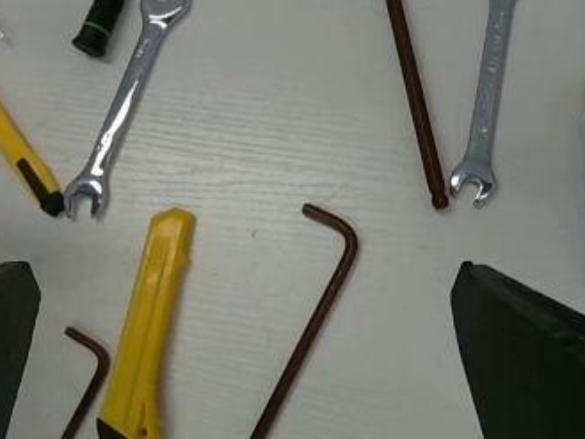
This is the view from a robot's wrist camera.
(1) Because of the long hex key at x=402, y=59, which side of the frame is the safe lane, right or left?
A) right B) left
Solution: B
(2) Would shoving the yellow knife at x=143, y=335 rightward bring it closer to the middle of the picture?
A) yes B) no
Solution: A
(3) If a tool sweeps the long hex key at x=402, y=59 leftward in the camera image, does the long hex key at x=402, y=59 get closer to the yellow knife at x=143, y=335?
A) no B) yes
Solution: B
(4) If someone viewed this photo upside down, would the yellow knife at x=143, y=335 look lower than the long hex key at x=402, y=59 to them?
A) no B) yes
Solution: A
